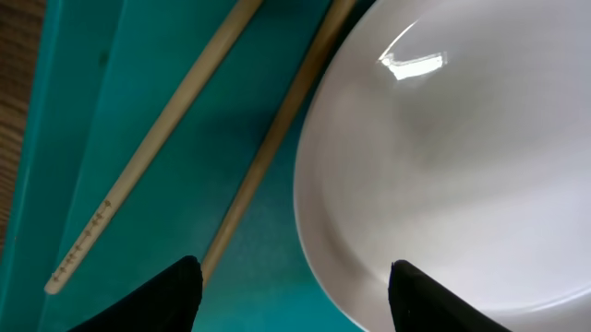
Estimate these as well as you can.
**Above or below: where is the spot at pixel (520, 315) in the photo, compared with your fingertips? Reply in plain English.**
In the photo, the spot at pixel (520, 315) is below the fingertips.

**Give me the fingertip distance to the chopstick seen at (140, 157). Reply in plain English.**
8.6 cm in a straight line.

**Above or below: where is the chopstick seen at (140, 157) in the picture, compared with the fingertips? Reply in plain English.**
In the picture, the chopstick seen at (140, 157) is above the fingertips.

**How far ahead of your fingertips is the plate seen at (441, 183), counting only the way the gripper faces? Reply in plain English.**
4.2 cm ahead.

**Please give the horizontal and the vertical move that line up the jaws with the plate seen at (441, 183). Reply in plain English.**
6.3 cm to the right and 0.9 cm up in the gripper's own frame.

